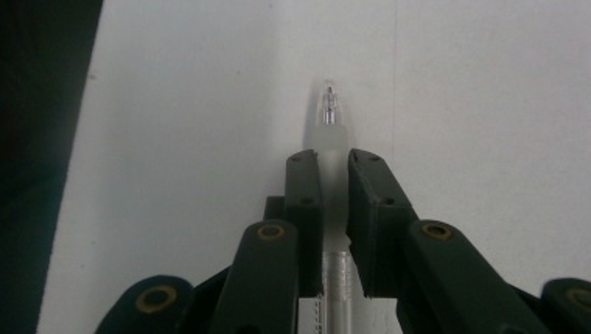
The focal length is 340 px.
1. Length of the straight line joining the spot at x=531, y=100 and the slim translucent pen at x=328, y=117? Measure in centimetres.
7.7
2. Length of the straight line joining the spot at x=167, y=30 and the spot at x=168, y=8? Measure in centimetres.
0.9
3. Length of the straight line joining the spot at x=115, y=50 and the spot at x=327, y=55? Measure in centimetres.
7.7
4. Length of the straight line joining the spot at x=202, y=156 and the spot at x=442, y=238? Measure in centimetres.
8.1
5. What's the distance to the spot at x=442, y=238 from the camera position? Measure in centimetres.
6.7
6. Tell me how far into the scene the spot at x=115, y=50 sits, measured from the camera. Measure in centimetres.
12.2
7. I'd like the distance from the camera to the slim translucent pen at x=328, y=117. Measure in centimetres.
10.9
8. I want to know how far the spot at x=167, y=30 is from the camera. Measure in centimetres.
12.4
